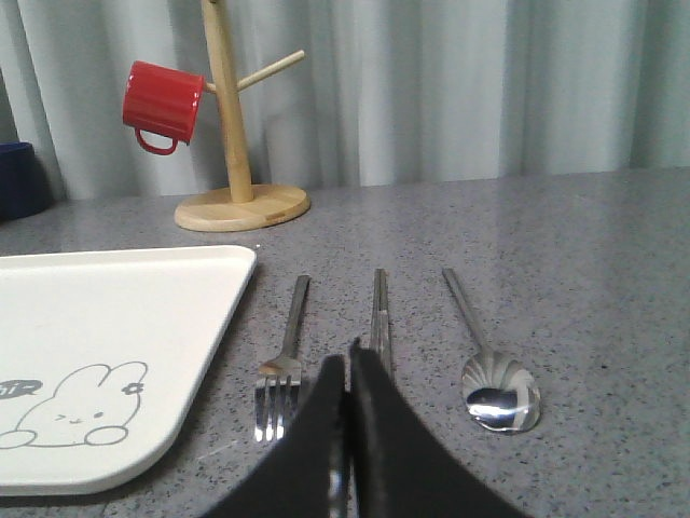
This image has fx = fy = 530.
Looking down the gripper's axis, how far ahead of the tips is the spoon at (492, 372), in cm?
14.2
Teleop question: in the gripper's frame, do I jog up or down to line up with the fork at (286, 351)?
down
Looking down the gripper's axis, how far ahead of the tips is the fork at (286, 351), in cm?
18.1
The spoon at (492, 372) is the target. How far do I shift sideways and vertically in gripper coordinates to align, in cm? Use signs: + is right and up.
[7.5, -9.0]
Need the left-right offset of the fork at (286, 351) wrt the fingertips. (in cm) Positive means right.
-3.8
